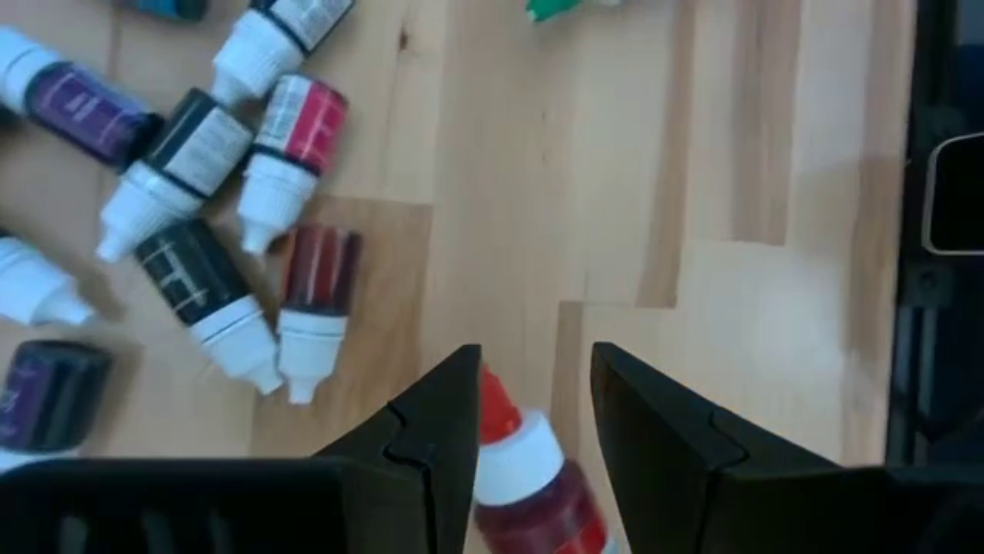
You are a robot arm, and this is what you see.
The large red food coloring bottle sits 0.047 metres from the gripper's fingertips.
